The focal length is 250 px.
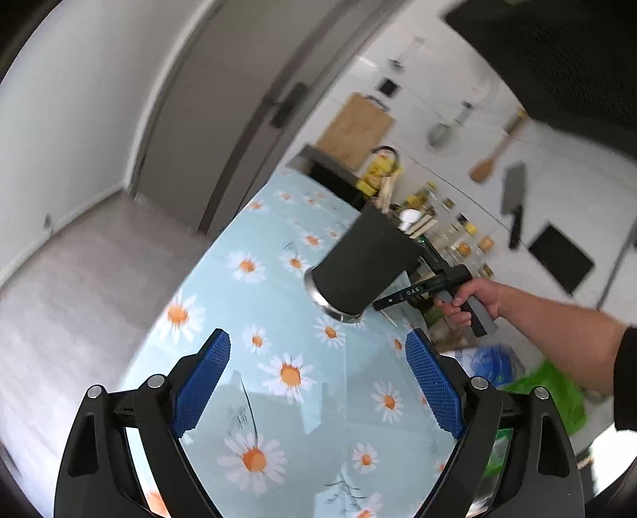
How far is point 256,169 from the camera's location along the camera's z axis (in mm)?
1296

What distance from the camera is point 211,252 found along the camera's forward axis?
12.21 inches

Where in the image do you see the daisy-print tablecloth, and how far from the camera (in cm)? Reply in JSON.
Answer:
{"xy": [279, 319], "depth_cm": 30.3}

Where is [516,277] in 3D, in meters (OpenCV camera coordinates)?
(0.443, 0.025, 0.425)

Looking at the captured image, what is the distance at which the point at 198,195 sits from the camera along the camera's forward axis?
4.582ft

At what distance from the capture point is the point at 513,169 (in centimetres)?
52.1

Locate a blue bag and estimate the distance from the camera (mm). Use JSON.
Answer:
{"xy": [490, 367], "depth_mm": 341}

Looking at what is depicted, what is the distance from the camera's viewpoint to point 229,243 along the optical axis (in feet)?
1.134

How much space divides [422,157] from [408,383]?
119.3 centimetres

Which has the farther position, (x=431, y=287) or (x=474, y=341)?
(x=474, y=341)

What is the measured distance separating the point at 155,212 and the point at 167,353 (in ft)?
5.581

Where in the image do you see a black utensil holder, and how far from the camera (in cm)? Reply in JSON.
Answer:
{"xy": [368, 263], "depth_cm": 32.1}

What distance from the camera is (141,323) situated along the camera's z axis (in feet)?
3.047

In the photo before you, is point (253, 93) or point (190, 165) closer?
point (253, 93)

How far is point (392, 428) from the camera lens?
267 millimetres

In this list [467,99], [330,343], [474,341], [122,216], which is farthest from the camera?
[122,216]

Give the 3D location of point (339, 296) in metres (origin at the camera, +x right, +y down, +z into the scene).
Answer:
(0.028, 0.043, 0.354)

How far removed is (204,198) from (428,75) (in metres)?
1.514

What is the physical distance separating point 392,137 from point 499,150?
2.103 ft

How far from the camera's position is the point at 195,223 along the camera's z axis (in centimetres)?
151.1
